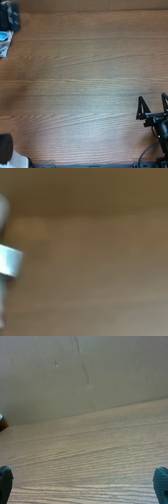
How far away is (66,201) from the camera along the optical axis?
0.565 m

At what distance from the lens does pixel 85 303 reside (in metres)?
0.529

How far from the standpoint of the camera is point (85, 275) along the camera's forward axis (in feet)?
1.809

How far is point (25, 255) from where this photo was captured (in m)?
0.570

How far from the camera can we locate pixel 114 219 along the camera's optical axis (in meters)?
0.598

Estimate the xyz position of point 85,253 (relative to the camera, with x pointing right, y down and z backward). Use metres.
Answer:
(0.002, 0.003, -0.569)

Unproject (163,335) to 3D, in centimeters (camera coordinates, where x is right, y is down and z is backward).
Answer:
(11.3, 12.0, -50.3)

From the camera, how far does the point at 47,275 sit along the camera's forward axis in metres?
0.553

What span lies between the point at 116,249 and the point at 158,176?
12.9 cm

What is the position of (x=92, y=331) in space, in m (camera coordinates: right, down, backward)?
(0.012, 0.115, -0.509)

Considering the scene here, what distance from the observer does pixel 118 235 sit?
58.4 centimetres

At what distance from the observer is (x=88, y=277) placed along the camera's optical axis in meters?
0.549

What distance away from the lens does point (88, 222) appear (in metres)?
0.597

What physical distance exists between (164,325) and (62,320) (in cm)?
14.8
